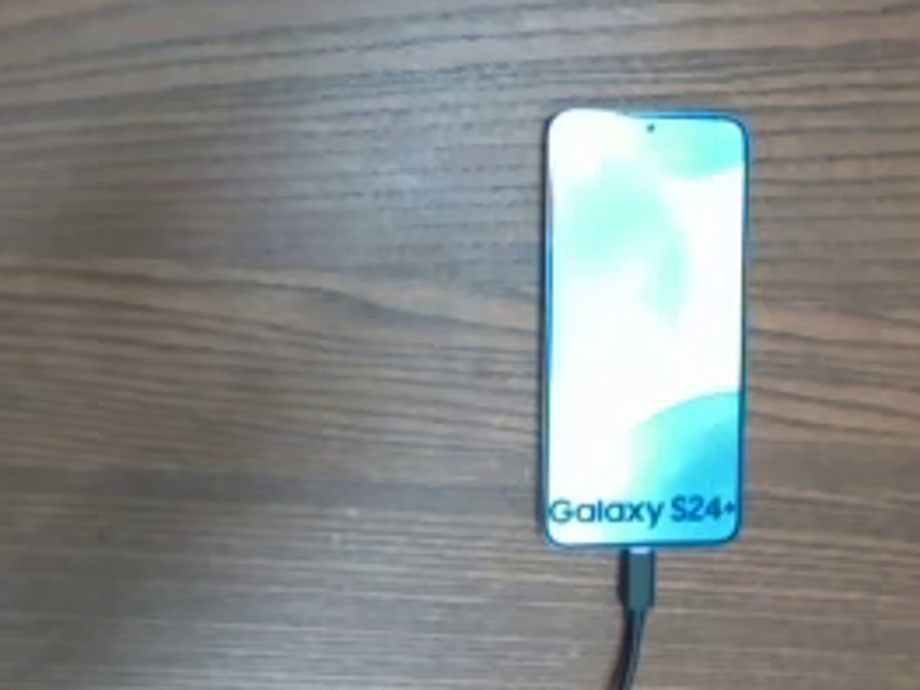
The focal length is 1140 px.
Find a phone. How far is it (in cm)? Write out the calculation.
Location: (638, 166)
Endpoints: (641, 545), (647, 115)
Apparent span = √((647 − 641)² + (545 − 115)²) = 430 px
Physical span ≈ 15.7 cm
Depth = focal length × physical span ÷ apparent span = 1140 × 15.7 ÷ 430 = 41.6 cm
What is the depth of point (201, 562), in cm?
40.0
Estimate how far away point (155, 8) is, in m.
0.397
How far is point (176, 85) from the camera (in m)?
0.398
